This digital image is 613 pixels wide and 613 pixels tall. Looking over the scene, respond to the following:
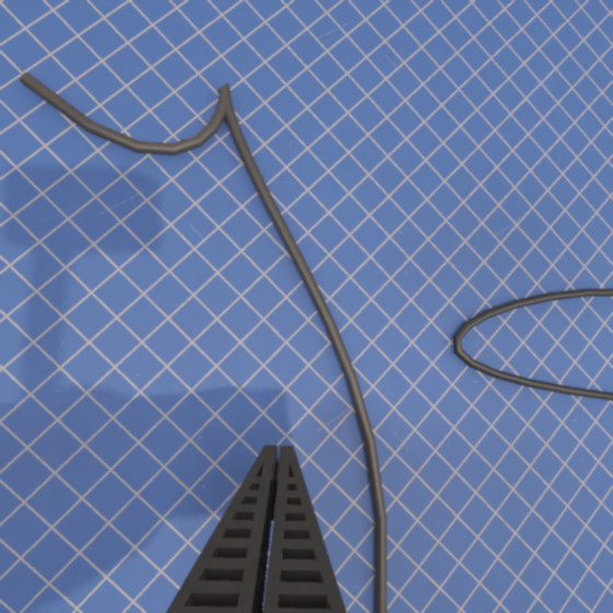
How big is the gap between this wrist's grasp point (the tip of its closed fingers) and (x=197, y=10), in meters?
0.247

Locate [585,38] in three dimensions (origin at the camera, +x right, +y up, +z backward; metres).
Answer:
(0.196, 0.188, -0.309)

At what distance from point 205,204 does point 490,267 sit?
0.176 metres

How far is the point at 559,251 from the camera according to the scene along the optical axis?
28.6cm

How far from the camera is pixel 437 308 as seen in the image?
10.34 inches

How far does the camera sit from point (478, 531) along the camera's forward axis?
254 millimetres

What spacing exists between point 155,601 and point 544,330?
0.265 meters

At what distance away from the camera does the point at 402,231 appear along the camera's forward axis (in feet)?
0.862

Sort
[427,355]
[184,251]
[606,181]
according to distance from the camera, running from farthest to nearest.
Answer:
1. [606,181]
2. [427,355]
3. [184,251]

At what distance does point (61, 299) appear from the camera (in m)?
0.218

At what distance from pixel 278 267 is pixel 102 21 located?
0.162 metres

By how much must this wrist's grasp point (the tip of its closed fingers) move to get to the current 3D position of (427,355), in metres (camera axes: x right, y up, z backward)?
(0.081, 0.031, -0.092)

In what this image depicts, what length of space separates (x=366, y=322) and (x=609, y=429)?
0.176m

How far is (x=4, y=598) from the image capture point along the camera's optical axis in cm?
20.0

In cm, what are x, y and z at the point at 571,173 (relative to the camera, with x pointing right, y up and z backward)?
(17.8, 8.9, -29.5)

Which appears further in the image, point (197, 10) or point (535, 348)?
point (535, 348)

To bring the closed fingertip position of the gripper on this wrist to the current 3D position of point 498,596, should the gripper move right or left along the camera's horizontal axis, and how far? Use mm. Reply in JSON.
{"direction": "right", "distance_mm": 121}

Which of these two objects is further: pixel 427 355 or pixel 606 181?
pixel 606 181

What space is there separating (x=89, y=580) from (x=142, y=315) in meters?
0.128

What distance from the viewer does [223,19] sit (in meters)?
0.252

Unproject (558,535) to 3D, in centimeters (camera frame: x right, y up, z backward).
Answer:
(15.2, -13.8, -26.5)

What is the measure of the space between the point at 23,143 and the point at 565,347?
33.1 centimetres

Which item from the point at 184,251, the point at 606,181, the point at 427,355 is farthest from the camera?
the point at 606,181

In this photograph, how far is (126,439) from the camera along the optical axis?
0.716ft

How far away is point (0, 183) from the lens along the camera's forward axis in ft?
0.713

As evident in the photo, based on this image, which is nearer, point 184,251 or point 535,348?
point 184,251

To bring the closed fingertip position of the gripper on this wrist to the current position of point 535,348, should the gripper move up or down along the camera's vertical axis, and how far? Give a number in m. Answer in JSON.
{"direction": "up", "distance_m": 0.033}
